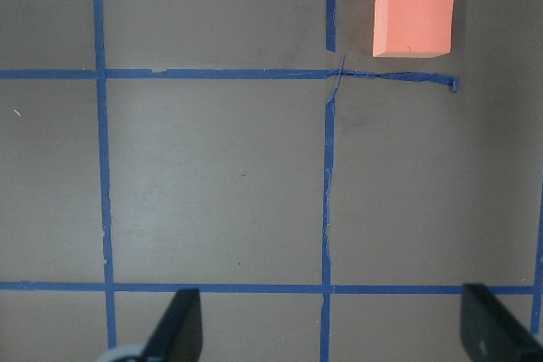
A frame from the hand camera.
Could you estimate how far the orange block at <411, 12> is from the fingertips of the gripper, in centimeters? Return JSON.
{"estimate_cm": 30.2}
